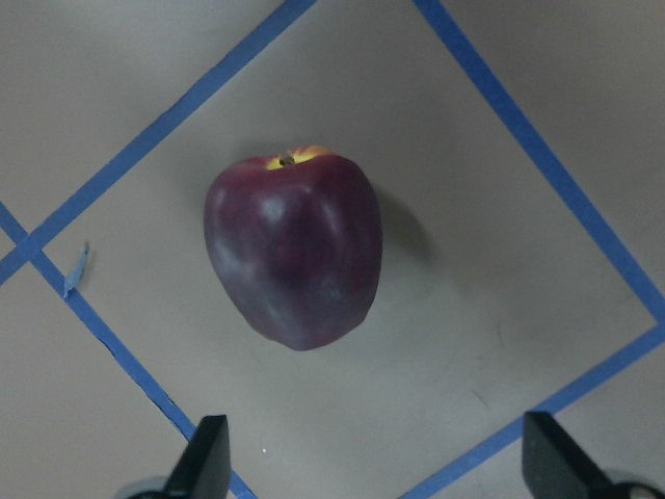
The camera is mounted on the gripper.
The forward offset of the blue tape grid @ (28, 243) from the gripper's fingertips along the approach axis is 10 centimeters.
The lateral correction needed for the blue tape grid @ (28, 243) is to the left.
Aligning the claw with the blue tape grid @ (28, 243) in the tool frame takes 18 centimeters left and 5 centimeters up.
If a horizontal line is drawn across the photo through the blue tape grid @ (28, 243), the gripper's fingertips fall below it.
